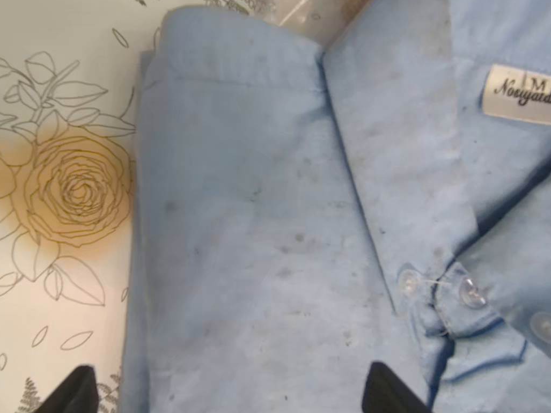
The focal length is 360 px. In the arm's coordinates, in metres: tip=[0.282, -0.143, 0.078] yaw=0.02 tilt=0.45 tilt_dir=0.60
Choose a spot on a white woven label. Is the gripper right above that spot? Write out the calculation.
White woven label: at (528, 96)
Where the gripper would land: (167, 270)
Gap right in the picture: about 0.176 m
Gap up in the picture: about 0.066 m
Picture right, in the arm's axes = (cos(yaw), sin(yaw)) = (cos(0.02), sin(0.02)) = (1.000, 0.020)
Picture up, in the arm's axes = (-sin(yaw), cos(yaw)) = (-0.020, 1.000)
Move = gap right * picture right + gap up * picture up = 0.176 * (1.000, 0.020) + 0.066 * (-0.020, 1.000) = (0.175, 0.070) m
Goal = tip + move = (0.282, -0.143) + (0.175, 0.070) = (0.457, -0.073) m
Distance to move = sqrt(0.175^2 + 0.070^2) = 0.188 m
Lined up (within 0.02 m)? 0.188 >= 0.02, so no
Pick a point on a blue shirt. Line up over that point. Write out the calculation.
Blue shirt: at (360, 222)
Where the gripper would land: (167, 270)
Gap right in the picture: about 0.078 m
Gap up in the picture: about 0.017 m
Picture right, in the arm's axes = (cos(yaw), sin(yaw)) = (cos(0.02), sin(0.02)) = (1.000, 0.020)
Picture up, in the arm's axes = (-sin(yaw), cos(yaw)) = (-0.020, 1.000)
Move = gap right * picture right + gap up * picture up = 0.078 * (1.000, 0.020) + 0.017 * (-0.020, 1.000) = (0.078, 0.019) m
Goal = tip + move = (0.282, -0.143) + (0.078, 0.019) = (0.360, -0.124) m
Distance to move = sqrt(0.078^2 + 0.019^2) = 0.080 m
Lined up before moving (within 0.02 m)? 0.080 >= 0.02, so no
